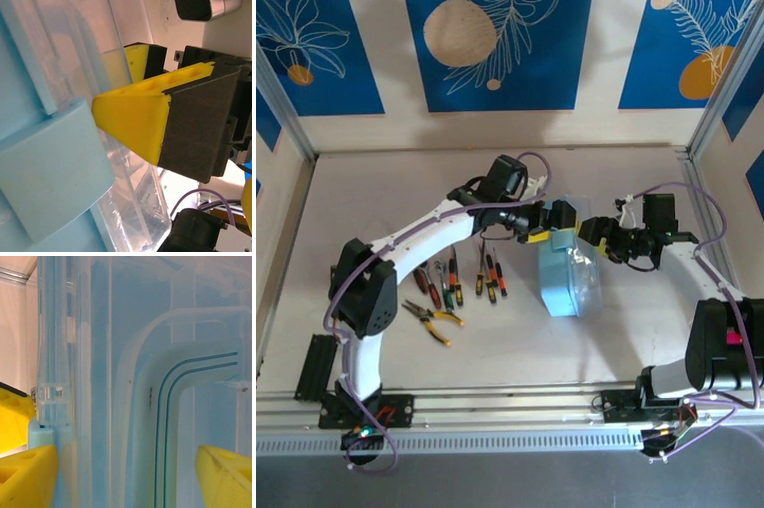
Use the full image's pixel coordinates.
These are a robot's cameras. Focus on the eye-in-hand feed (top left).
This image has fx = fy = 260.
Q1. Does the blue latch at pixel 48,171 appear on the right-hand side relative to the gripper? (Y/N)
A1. N.

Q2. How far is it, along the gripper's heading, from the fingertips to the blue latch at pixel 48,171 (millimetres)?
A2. 18 mm.

